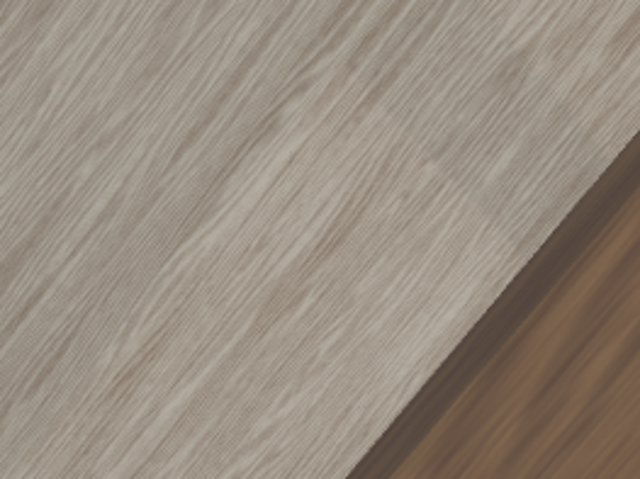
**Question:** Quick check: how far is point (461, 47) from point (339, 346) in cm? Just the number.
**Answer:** 24.5

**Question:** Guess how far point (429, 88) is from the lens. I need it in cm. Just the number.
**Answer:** 76.6

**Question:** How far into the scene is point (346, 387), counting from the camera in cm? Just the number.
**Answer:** 79.5

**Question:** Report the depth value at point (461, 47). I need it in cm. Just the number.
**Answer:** 76.1

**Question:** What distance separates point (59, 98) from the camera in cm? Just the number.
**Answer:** 77.5

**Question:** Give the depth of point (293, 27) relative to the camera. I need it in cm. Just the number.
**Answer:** 76.4

